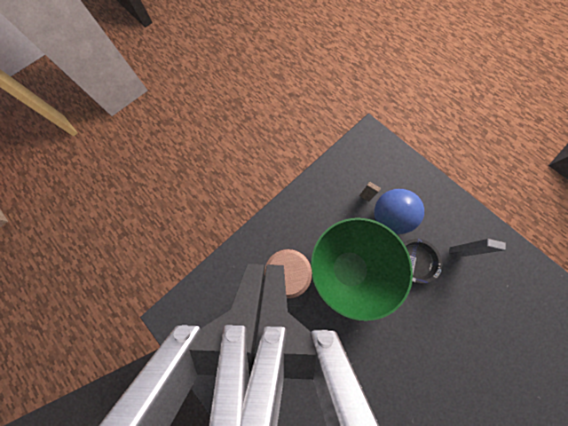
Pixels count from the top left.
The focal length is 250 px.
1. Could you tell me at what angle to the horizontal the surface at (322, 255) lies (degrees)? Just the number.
57
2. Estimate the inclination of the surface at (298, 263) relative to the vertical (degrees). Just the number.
88
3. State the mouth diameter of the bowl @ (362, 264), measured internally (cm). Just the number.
13.1
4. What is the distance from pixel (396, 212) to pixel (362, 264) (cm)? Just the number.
10.0
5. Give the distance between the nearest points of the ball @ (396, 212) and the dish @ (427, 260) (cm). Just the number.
1.4
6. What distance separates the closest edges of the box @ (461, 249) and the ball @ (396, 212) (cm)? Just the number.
6.9
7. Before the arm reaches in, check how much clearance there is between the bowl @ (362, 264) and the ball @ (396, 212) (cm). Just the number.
1.6
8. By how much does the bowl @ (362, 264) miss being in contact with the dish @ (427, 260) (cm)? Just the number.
2.3
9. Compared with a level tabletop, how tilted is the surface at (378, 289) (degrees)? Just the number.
53
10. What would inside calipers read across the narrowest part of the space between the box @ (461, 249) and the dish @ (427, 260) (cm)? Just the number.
2.4
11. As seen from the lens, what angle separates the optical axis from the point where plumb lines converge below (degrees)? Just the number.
16
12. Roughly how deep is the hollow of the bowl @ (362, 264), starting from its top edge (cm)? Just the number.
6.6
